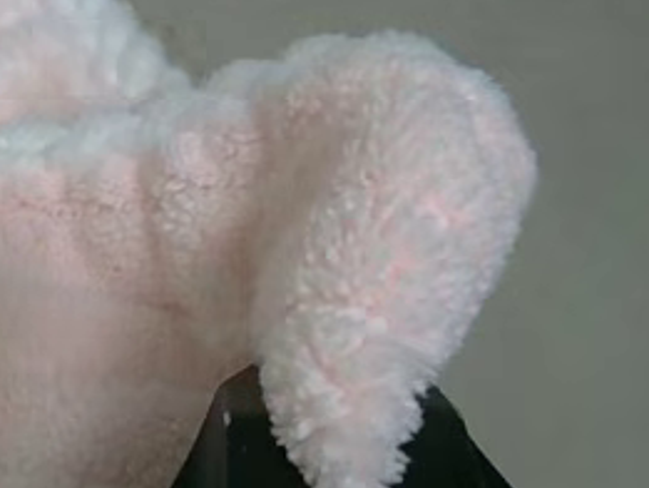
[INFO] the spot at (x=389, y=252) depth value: 79 millimetres
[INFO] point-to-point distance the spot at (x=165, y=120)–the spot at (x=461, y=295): 40 millimetres
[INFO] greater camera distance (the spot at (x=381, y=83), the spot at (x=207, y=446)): the spot at (x=381, y=83)
